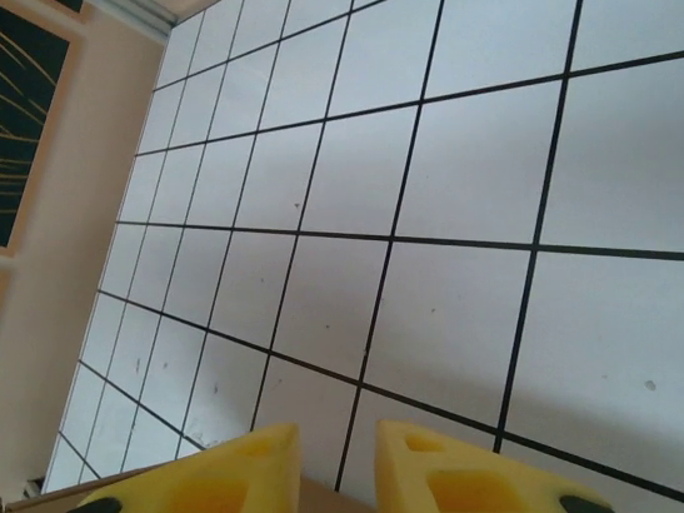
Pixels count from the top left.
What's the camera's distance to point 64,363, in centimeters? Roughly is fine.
Close to 70 cm.
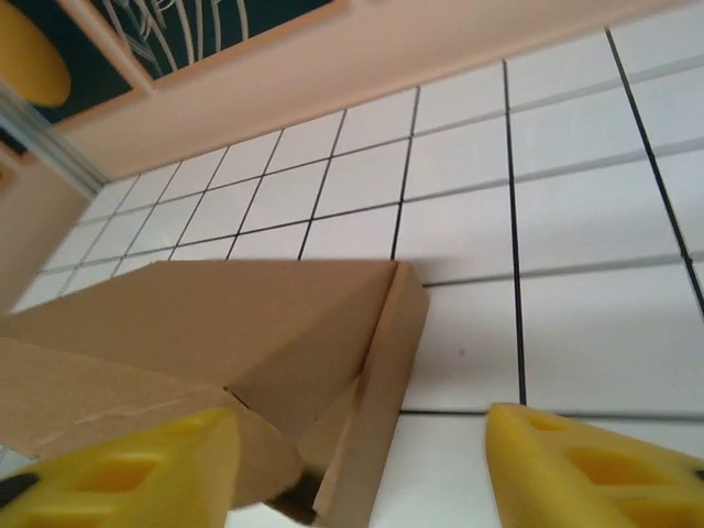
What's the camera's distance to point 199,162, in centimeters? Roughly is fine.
Close to 67 cm.
